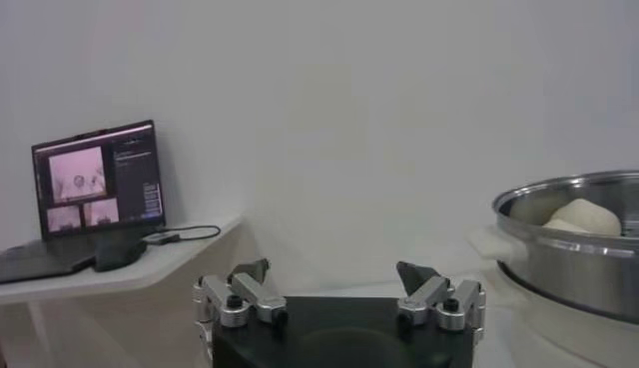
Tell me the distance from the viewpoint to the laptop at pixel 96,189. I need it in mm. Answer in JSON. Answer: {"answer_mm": 781}
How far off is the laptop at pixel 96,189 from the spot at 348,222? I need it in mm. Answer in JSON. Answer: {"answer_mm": 607}
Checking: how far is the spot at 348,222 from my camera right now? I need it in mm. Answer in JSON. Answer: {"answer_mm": 740}
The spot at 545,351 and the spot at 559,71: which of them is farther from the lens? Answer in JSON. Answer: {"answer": "spot at 559,71"}
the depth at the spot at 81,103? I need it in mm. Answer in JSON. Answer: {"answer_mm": 805}
